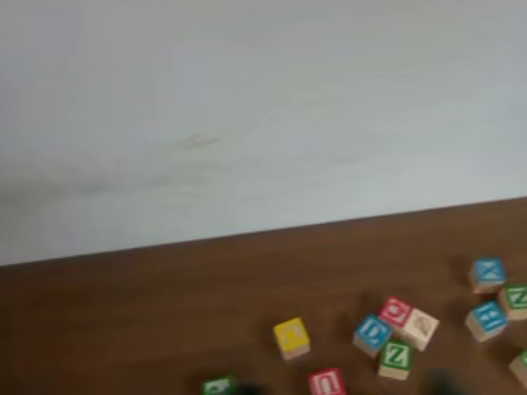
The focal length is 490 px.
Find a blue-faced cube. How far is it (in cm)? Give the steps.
Position in the image: (487, 322)
Endpoints: (468, 330), (503, 312)
Span in pixels = √((503 - 468)² + (330 - 312)²) = 39 px
Actual span ≈ 4.3 cm
Distance = focal length · actual span / span in pixels = 490 · 4.3 / 39 = 54.0 cm
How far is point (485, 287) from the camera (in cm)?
57.0
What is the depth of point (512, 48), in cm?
45.7
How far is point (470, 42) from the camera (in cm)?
44.4
